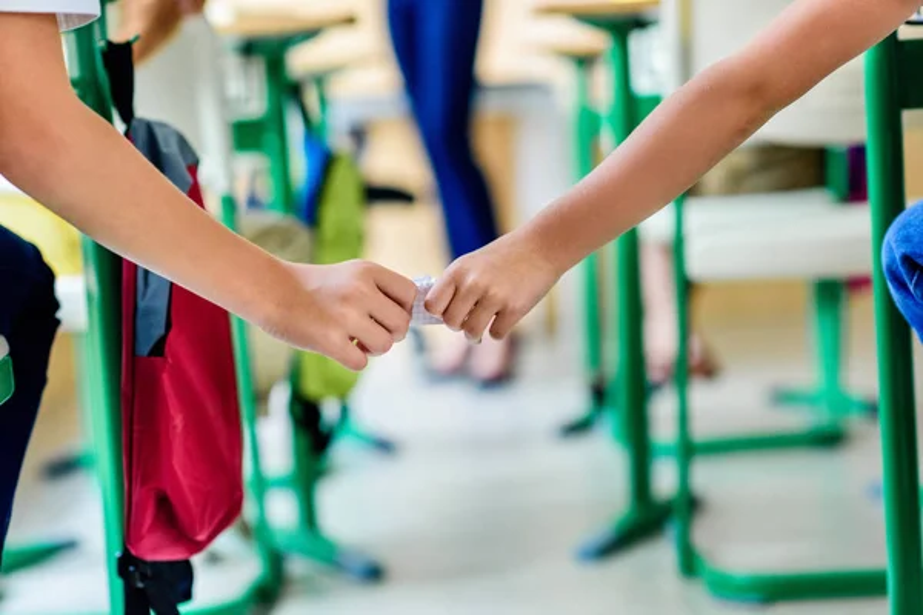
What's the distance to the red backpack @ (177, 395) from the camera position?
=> Close to 1.420 m.
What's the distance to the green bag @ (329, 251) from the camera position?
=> Close to 2.218 m.
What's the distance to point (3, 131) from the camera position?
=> Close to 1.163 m.
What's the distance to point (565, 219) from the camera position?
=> Close to 1.322 m.
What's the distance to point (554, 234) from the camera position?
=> Close to 1.324 m.
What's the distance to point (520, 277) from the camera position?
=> Close to 1.316 m.
